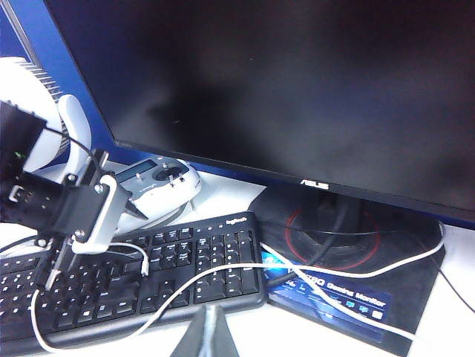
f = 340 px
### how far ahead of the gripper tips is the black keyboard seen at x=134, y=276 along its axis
That'd be 238 millimetres.

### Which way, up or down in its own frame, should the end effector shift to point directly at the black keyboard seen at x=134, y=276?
It's down.

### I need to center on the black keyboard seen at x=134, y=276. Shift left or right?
Left, no doubt.

